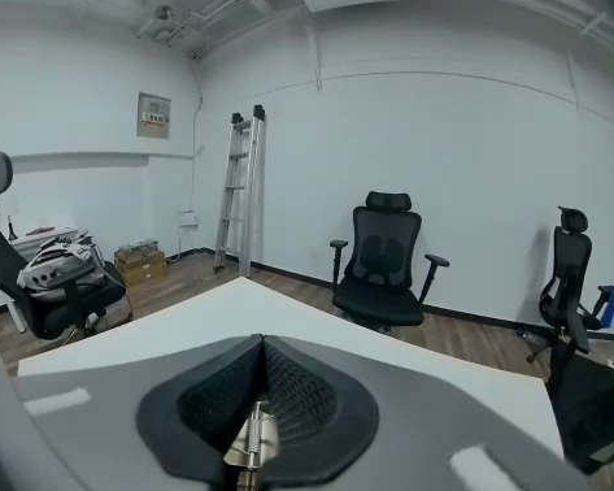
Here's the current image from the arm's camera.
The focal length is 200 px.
<question>For this image, determine the depth of the surface at <344, 308>.</question>
<answer>259 centimetres</answer>
<question>Let me know the depth of the surface at <162, 113>.</question>
<answer>416 centimetres</answer>
<question>how far is the surface at <196, 233> from the surface at <255, 270> in real life</question>
<answer>292 centimetres</answer>
<question>Give the depth of the surface at <140, 124> relative to the camera.</question>
<answer>364 centimetres</answer>
<question>Guess how far the surface at <408, 100> is from the lens.</question>
<answer>340 centimetres</answer>
